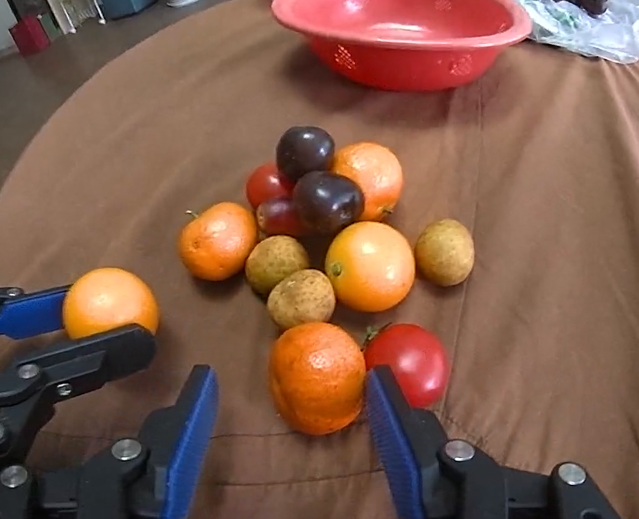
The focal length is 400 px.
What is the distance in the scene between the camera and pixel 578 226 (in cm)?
18.1

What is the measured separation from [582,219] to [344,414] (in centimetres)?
16.8

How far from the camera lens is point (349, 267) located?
14.8 cm

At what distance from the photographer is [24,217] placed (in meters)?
0.237

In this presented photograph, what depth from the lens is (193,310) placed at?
0.176m

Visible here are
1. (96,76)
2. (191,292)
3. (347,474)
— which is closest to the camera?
(347,474)

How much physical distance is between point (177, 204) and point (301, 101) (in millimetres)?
115

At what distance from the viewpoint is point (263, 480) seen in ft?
0.426

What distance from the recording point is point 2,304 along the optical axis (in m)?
0.127

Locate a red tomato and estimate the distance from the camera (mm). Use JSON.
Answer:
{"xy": [410, 361], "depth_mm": 129}

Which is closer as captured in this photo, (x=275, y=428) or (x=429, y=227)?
(x=275, y=428)

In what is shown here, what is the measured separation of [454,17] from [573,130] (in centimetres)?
15.4

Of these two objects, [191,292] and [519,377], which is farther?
[191,292]

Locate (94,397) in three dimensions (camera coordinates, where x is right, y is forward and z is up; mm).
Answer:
(-103, 153, -63)

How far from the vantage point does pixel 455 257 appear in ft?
0.508

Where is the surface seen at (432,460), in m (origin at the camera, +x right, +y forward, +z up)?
(0.025, 0.075, -0.043)

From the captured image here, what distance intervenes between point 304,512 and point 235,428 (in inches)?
1.69

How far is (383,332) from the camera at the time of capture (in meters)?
0.141
